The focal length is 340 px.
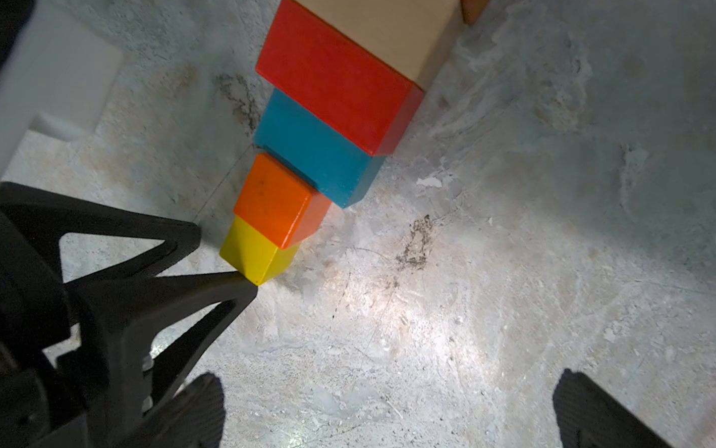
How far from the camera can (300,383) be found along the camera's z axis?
7.52 inches

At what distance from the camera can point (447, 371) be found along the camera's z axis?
163 millimetres

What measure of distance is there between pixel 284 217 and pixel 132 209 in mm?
114

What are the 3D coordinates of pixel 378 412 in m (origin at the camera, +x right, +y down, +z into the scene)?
(0.012, 0.092, 0.179)

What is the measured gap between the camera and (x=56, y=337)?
114 mm

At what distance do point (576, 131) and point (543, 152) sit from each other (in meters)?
0.014

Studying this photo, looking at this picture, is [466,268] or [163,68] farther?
[163,68]

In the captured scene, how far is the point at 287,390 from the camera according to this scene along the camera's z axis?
19.4 centimetres

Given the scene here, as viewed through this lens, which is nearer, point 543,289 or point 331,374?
point 543,289

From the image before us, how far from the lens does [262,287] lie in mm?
188

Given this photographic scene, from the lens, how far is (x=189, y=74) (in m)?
0.181

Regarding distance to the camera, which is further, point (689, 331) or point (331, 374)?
point (331, 374)

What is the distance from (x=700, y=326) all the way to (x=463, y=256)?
0.096 metres

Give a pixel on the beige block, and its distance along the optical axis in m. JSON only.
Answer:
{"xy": [379, 3], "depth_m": 0.120}

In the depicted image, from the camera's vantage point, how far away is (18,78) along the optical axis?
8.3 cm

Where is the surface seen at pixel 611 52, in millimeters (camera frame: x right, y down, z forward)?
(97, -61, 122)

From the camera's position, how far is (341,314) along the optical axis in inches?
6.93

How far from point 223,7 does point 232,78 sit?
1.19 inches
